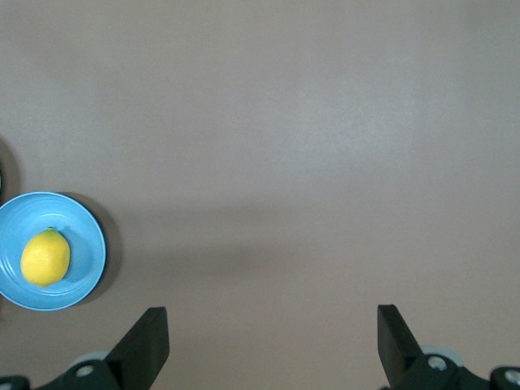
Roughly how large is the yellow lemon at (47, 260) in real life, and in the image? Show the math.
True size ≈ 7.4 cm
Edges: (28, 242), (63, 276)
Size in pixels = √((63 − 28)² + (276 − 242)²) = 49 px
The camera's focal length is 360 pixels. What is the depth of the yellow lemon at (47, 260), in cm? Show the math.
Depth = focal length × true size / size in pixels = 360 × 7.4 / 49 = 54.4 cm
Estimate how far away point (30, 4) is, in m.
0.582
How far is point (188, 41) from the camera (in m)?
0.591
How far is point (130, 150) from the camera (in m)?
0.598
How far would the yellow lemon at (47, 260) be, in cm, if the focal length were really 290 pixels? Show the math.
Depth = focal length × true size / size in pixels = 290 × 7.4 / 49 = 43.8 cm
